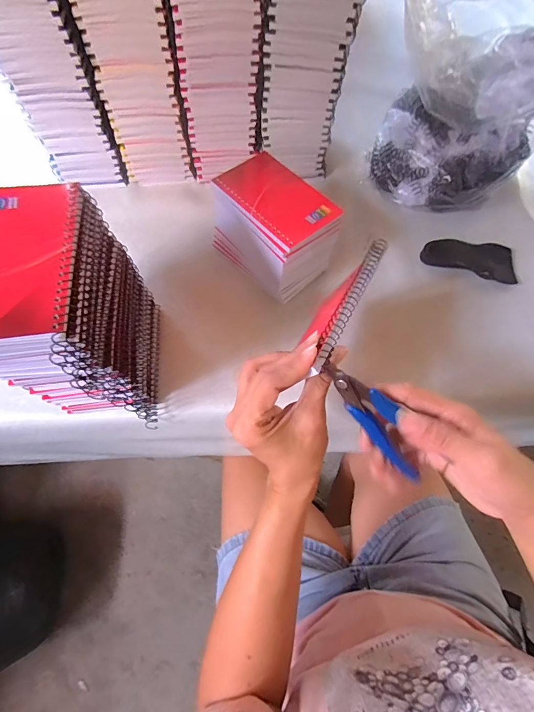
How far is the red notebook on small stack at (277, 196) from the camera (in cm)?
38.5
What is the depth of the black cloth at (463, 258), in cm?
46.5
